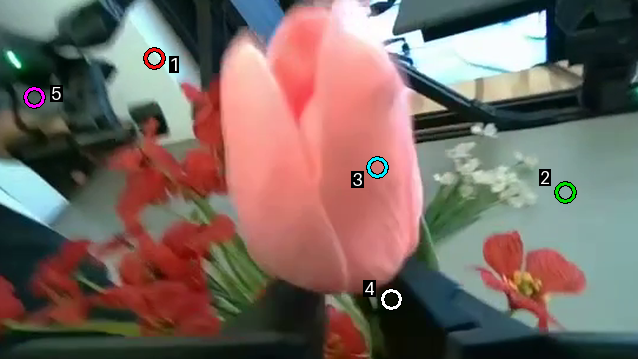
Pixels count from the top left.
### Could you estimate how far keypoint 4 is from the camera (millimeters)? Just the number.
86

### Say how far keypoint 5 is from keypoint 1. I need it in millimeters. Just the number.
2593

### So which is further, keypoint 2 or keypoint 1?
keypoint 1

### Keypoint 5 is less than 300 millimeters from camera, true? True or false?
false

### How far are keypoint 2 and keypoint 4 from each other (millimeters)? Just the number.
461

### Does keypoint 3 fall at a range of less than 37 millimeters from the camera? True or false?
false

